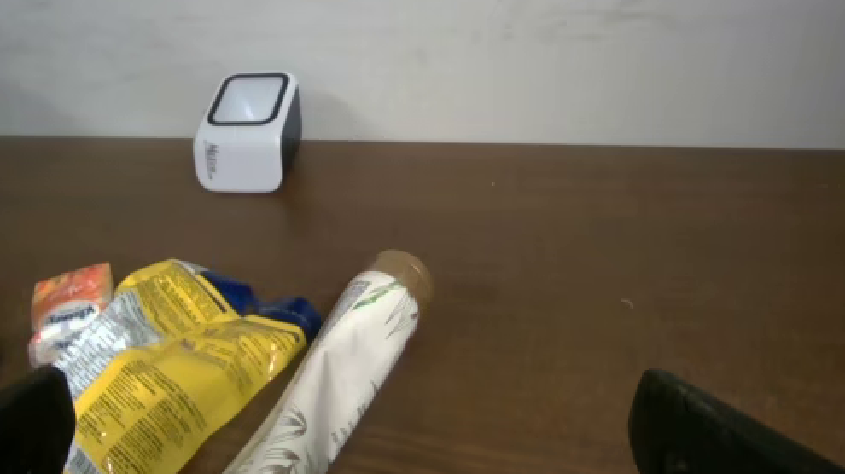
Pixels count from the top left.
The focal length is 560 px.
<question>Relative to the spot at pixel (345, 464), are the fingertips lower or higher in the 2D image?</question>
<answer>higher</answer>
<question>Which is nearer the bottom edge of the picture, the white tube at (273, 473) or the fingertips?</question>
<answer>the white tube at (273, 473)</answer>
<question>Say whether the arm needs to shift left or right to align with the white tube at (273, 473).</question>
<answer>left</answer>
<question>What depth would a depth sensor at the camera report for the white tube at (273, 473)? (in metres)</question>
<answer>0.220 metres</answer>
